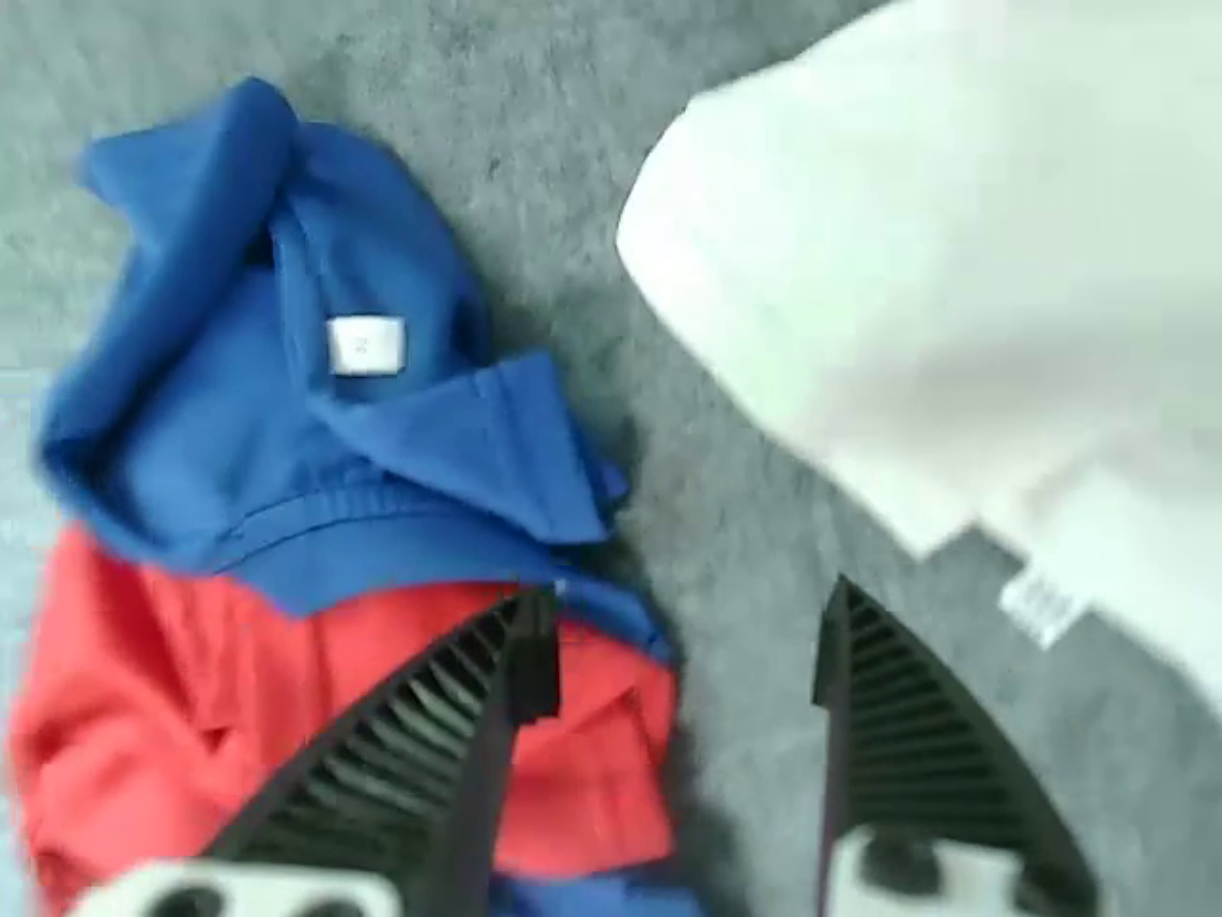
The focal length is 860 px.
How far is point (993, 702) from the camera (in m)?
0.203
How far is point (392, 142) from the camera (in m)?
0.249
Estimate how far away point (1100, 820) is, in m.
0.197
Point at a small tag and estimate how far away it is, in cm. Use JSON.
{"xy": [367, 342], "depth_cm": 20.3}
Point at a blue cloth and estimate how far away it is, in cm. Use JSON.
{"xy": [205, 440], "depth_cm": 19.8}
